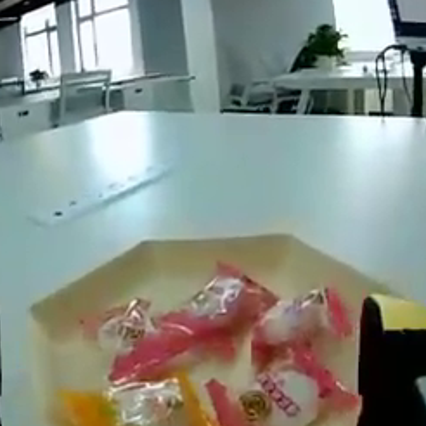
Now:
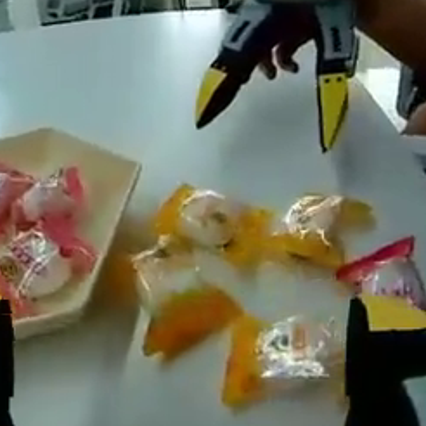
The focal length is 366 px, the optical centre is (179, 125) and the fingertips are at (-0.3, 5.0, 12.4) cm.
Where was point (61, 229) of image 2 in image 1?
[313, 361]
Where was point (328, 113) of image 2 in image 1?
out of view
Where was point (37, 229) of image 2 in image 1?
[289, 359]
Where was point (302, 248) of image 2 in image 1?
out of view
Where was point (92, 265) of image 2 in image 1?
[347, 409]
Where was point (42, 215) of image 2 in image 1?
[292, 341]
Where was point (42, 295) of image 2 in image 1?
out of view
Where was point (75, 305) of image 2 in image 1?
out of view
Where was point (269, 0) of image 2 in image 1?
out of view
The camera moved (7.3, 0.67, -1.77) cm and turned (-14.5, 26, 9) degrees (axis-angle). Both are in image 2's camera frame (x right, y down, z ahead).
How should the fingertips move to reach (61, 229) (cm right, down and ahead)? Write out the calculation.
Same point in image 1: (313, 361)
Lens distortion: too large to triangulate
Depth by eye ≈ 19.8 cm
Right of the camera ≈ -6.8 cm
Down from the camera ≈ 6.0 cm
From the fingertips = (right, down, depth) - fingertips = (-6.8, 6.0, 19.8) - (-0.3, 5.0, 12.4) = (-6.5, 1.0, 7.4) cm
Between the fingers? no
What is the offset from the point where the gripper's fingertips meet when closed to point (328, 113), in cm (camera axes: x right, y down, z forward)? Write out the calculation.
Same point in image 1: out of view, so can't triangulate
Depth by eye ≈ 23.9 cm
Right of the camera ≈ 10.4 cm
Down from the camera ≈ -0.9 cm
From the fingertips = (right, down, depth) - fingertips = (10.4, -0.9, 23.9) - (-0.3, 5.0, 12.4) = (10.7, -5.9, 11.5) cm
Between the fingers? no
